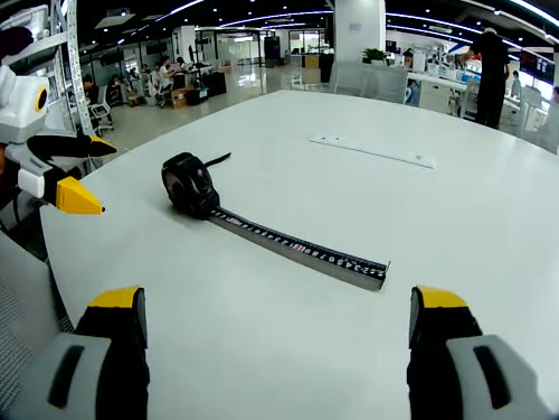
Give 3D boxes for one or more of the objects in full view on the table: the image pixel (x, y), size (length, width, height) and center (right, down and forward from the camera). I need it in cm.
1. black tape measure: [188, 183]; [30.5, 5.8, 8.0]; [-2.0, 0.1, 27.6] cm

